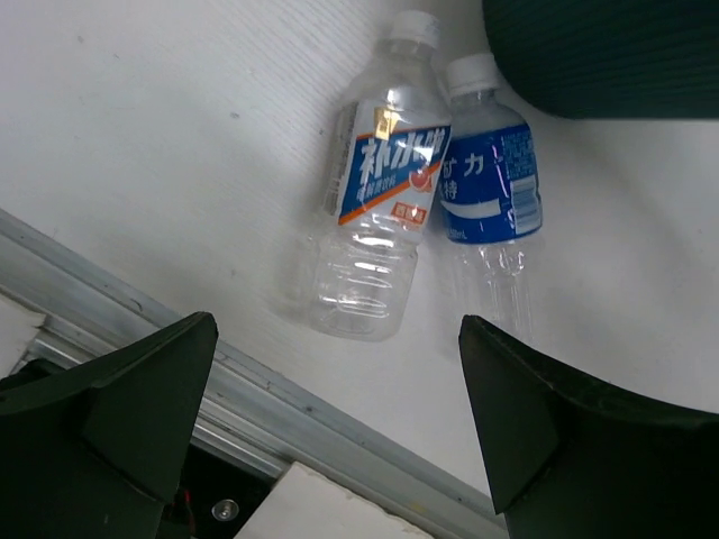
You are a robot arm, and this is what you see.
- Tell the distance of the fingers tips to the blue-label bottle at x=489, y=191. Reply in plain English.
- I'd put it at 16.6 centimeters.
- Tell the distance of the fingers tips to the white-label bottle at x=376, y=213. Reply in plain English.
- I'd put it at 11.7 centimeters.
